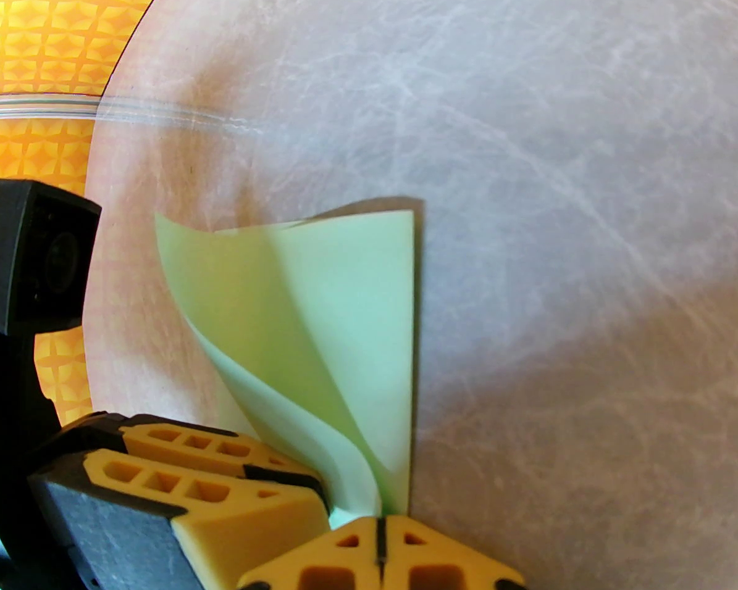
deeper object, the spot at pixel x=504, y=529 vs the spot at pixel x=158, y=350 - the spot at pixel x=158, y=350
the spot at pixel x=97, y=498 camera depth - 6.1 cm
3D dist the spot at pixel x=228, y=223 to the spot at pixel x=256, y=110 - 4.0 cm
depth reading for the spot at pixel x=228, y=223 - 13.6 cm
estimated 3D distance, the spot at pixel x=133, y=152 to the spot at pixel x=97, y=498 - 27.3 cm
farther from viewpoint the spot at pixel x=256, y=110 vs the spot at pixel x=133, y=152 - the spot at pixel x=133, y=152
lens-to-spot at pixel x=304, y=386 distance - 10.4 cm
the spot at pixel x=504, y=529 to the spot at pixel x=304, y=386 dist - 6.0 cm
